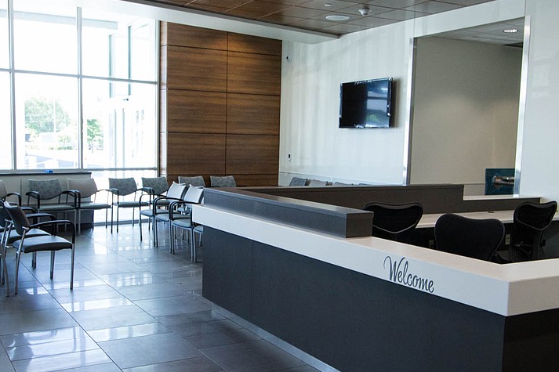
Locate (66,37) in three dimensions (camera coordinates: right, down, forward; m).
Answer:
(-3.63, -2.53, 10.08)

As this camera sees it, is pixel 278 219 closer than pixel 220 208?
Yes

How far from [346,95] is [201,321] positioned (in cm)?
566

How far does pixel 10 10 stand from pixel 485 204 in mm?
7866

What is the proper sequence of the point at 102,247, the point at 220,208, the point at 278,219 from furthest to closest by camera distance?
the point at 102,247 → the point at 220,208 → the point at 278,219

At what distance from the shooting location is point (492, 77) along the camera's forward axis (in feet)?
30.6

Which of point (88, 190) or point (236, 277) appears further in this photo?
point (88, 190)

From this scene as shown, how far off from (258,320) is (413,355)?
164cm

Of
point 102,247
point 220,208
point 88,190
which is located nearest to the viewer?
point 220,208

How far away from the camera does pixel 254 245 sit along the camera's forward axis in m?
4.48

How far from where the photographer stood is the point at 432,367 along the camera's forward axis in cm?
295

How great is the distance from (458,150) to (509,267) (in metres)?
6.39

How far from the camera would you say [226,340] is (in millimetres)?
4405

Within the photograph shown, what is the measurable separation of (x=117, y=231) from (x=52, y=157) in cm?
175

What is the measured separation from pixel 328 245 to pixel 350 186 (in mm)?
1896

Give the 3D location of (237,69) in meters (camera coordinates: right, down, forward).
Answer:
(-0.78, -2.16, 10.95)

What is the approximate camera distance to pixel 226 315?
16.4 feet

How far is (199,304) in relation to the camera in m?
5.37

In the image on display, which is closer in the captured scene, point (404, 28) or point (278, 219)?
point (278, 219)

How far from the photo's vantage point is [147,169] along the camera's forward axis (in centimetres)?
1082

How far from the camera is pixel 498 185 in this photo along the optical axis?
24.0 ft

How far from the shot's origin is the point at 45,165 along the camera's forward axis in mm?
9959

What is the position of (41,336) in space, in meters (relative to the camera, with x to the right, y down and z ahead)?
(-1.80, 1.14, 4.42)
